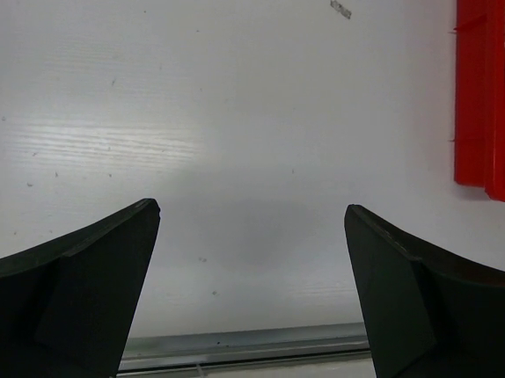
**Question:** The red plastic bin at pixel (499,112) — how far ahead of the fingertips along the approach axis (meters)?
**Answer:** 0.211

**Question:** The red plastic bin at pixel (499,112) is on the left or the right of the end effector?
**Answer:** right

